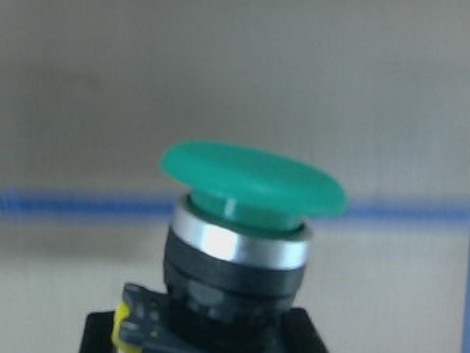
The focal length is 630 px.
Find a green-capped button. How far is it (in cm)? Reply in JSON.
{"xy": [259, 191], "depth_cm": 13.1}
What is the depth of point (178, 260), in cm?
13.6
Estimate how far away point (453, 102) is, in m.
0.27
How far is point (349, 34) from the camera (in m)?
0.26
